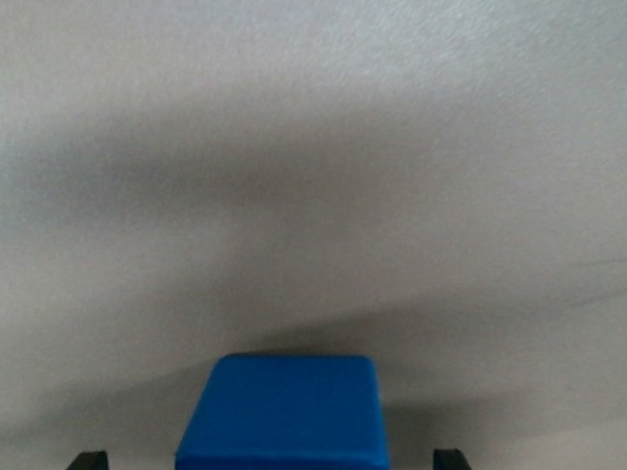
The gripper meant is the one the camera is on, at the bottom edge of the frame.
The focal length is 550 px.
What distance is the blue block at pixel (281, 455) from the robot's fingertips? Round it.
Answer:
My estimate: 4 cm.
